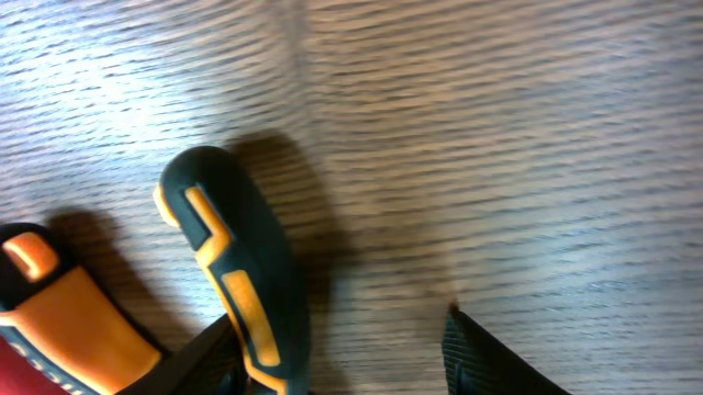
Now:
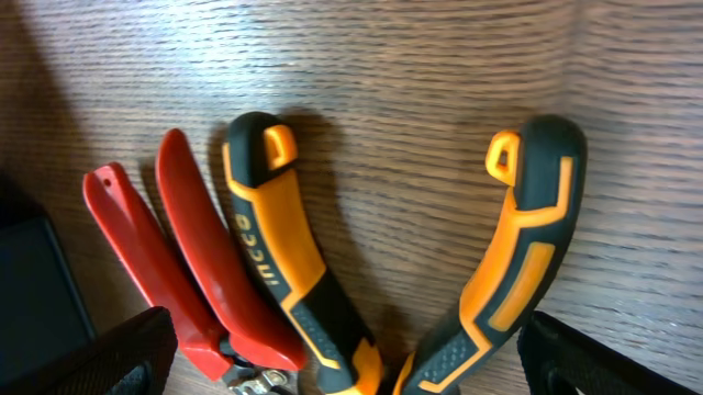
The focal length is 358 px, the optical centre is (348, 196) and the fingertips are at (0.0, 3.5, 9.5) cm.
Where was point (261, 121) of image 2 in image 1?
[4, 235]
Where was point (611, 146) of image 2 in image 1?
[373, 164]
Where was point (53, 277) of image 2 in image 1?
out of view
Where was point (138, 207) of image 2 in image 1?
out of view
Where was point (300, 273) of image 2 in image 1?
[116, 378]
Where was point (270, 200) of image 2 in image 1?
[45, 313]
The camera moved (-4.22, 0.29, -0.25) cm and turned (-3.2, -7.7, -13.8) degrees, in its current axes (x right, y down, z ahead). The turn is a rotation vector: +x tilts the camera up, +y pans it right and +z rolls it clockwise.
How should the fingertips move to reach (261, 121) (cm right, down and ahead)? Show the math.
In image 1: (4, 235)
Lens distortion: small
With the camera's turn undone = (4, 235) rotated by (3.2, 7.7, 13.8) degrees = (88, 143)
Shift in x = 88 - 261 = -173 px
Pixels from centre = 88 - 348 = -260 px
Depth = (focal length · move right - pixels from centre · move ahead) / shift = (358 · (-4.22) - (-260) · (-0.25)) / (-173) = (-1510.76 - 65) / (-173) = -1575.76 / (-173) = 9.1 cm
Right of the camera = (x - centre x) · depth / focal length = (261 - 348) · 9.1 / 358 = -2.2 cm
Down from the camera = (y - centre y) · depth / focal length = (121 - 196) · 9.1 / 358 = -1.9 cm
From the fingertips = (right, down, depth) - fingertips = (-2.2, -1.9, 9.1) - (0.0, 3.5, 9.5) = (-2.2, -5.4, -0.4) cm
Between the fingers? no
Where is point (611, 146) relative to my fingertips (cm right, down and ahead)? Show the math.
In image 1: (373, 164)
Lens distortion: small
With the camera's turn undone = (373, 164) rotated by (3.2, 7.7, 13.8) degrees = (432, 156)
Shift in x = 432 - 611 = -179 px
Pixels from centre = 432 - 348 = 84 px
Depth = (focal length · move right - pixels from centre · move ahead) / shift = (358 · (-4.22) - 84 · (-0.25)) / (-179) = (-1510.76 - (-21)) / (-179) = -1489.76 / (-179) = 8.3 cm
Right of the camera = (x - centre x) · depth / focal length = (611 - 348) · 8.3 / 358 = 6.1 cm
Down from the camera = (y - centre y) · depth / focal length = (146 - 196) · 8.3 / 358 = -1.2 cm
From the fingertips = (right, down, depth) - fingertips = (6.1, -1.2, 8.3) - (0.0, 3.5, 9.5) = (6.1, -4.7, -1.2) cm
Between the fingers? no
